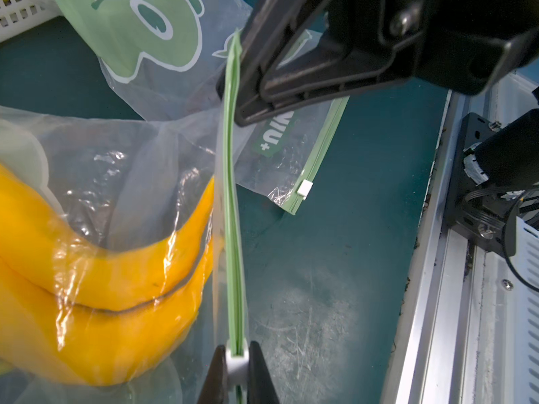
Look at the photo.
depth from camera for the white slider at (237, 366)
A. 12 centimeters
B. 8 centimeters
B. 8 centimeters
